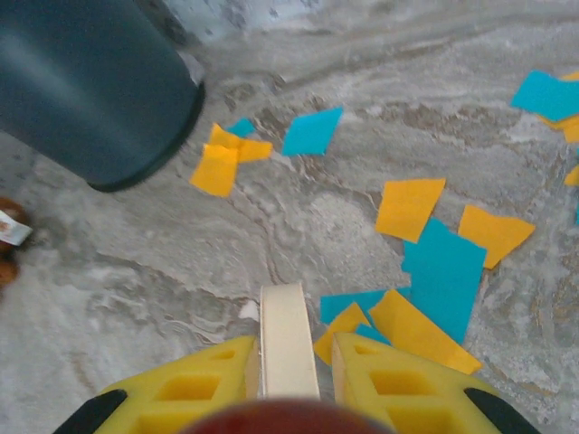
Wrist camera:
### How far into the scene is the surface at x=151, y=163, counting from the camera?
462 mm.

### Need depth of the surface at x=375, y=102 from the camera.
367 mm.

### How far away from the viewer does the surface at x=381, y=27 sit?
413 mm.

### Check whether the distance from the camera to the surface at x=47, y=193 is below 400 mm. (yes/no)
No.

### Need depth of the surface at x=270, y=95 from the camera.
442 mm.

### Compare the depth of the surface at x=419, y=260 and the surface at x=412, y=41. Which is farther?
The surface at x=412, y=41.

